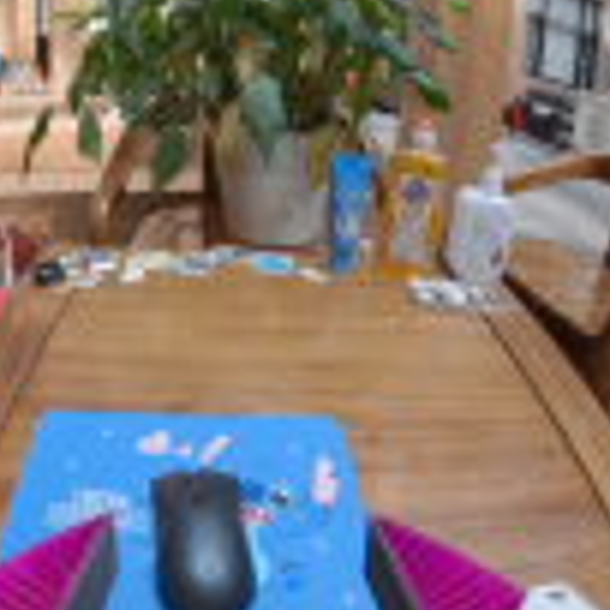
<question>What's the camera-distance offset of the spot at pixel (529,373) beyond the spot at pixel (272,535) (centimeters)? Tell me briefly.</question>
<answer>21.6 cm more distance.</answer>
<question>What's the camera-distance offset of the spot at pixel (206,200) beyond the spot at pixel (469,595) (centimeters)? Tell me briefly.</question>
<answer>133.6 cm more distance.</answer>
<question>What's the camera-distance offset of the spot at pixel (44,80) beyond the spot at pixel (80,361) (centimeters)? Tell me briefly.</question>
<answer>517.7 cm more distance.</answer>
<question>I want to know how far the spot at pixel (272,535) is from the spot at pixel (206,200). Answer in centimeters. Tell me briefly.</question>
<answer>Around 122.3 cm.</answer>
<question>How far off is the spot at pixel (158,331) from whoever took this picture (centimeters)? Tell me briefly.</question>
<answer>54.3 cm, roughly.</answer>
<question>how far apart the spot at pixel (158,331) and the spot at pixel (529,373)
Answer in centimeters. Answer in a sentence.</question>
<answer>I'd say 41.4 cm.</answer>
